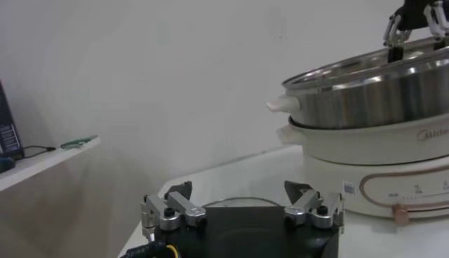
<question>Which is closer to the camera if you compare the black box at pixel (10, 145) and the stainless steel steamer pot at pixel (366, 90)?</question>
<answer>It looks like the stainless steel steamer pot is nearer.</answer>
